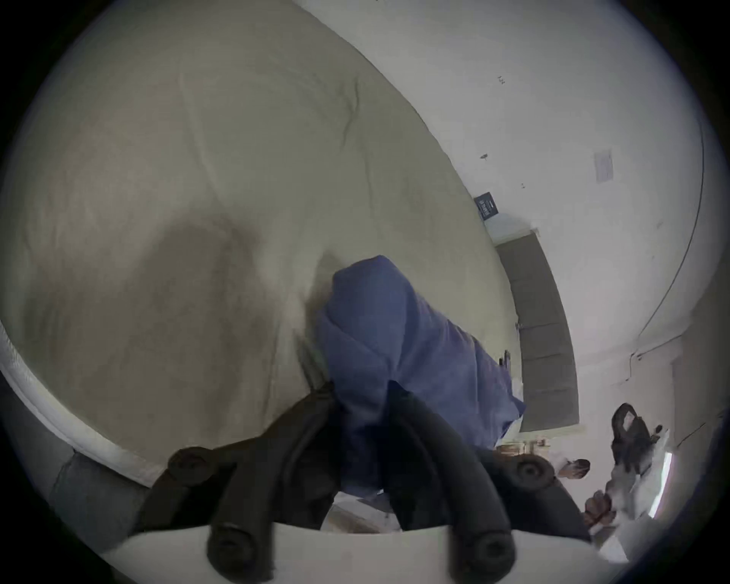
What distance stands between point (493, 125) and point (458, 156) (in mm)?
264

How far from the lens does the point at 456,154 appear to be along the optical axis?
91.3 centimetres

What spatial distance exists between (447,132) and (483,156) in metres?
0.24

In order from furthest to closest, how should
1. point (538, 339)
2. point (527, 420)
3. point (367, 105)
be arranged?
point (538, 339) > point (527, 420) > point (367, 105)

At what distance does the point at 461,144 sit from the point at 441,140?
0.346 ft

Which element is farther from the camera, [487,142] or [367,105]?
[487,142]

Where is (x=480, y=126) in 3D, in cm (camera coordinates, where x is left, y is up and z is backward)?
(-56.0, 81.2, -74.9)

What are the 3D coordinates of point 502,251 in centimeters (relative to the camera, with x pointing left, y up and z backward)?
(-86.7, 26.2, -117.4)

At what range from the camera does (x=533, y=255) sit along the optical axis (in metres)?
1.02

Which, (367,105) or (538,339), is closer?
(367,105)

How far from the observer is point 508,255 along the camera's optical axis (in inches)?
44.59

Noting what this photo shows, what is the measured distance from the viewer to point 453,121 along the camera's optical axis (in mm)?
764

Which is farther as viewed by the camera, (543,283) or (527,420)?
(543,283)

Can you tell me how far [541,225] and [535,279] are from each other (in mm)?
492

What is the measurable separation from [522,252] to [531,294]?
0.31 m

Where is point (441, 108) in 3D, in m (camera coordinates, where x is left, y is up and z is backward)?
(-0.355, 0.863, -0.725)

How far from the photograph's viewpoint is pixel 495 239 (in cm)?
130.1

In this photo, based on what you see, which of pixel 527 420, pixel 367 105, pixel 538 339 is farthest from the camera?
pixel 538 339

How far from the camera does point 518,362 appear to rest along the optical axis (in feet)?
2.47

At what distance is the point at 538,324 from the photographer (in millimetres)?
830

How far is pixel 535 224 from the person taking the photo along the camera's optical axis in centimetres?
111.3

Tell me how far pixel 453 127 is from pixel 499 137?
247 millimetres

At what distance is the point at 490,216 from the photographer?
46.21 inches
